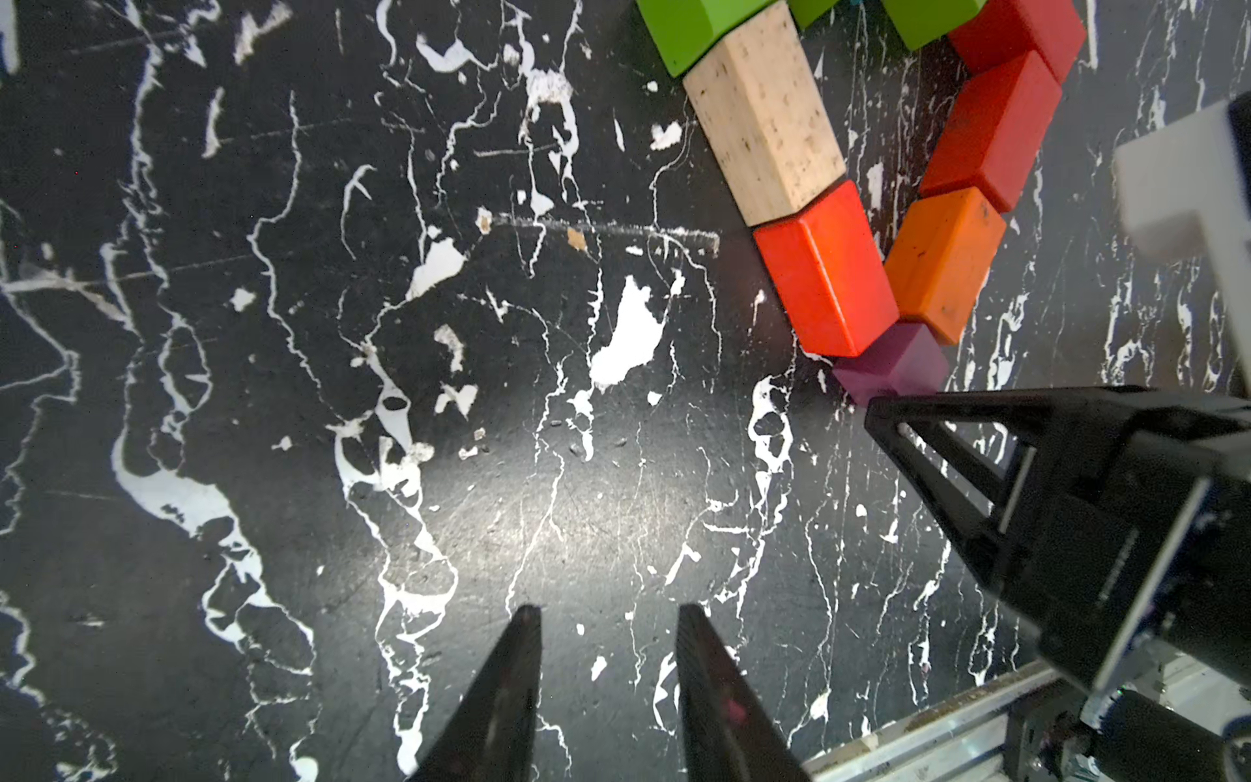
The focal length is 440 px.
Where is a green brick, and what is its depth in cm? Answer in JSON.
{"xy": [919, 28], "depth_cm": 19.6}
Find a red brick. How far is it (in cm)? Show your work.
Pixel: (1005, 104)
Edge pixels: (972, 186), (1027, 52)
Size in the image = √((1027 - 972)² + (186 - 52)²) = 145 px
True size ≈ 6.2 cm
Depth = focal length × true size / size in the image = 440 × 6.2 / 145 = 18.8 cm
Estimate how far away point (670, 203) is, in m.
0.173
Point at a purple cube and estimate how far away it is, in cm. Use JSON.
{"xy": [901, 367], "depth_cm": 18.4}
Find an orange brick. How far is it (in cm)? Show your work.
Pixel: (953, 229)
Edge pixels: (914, 320), (972, 187)
Size in the image = √((972 - 914)² + (320 - 187)²) = 145 px
True size ≈ 6.1 cm
Depth = focal length × true size / size in the image = 440 × 6.1 / 145 = 18.5 cm
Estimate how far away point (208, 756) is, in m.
0.139
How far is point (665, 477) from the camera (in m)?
0.186
